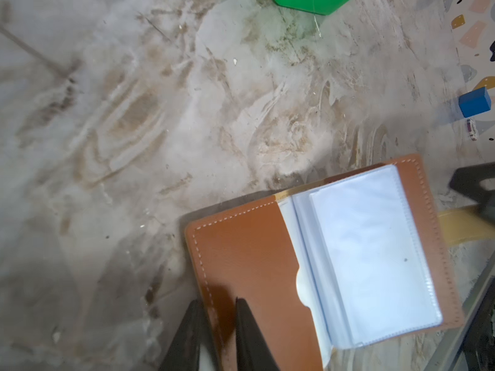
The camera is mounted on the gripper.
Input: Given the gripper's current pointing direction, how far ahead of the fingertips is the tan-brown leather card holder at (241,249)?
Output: 19 mm.
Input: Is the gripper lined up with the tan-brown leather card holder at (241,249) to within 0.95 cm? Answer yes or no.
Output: No.
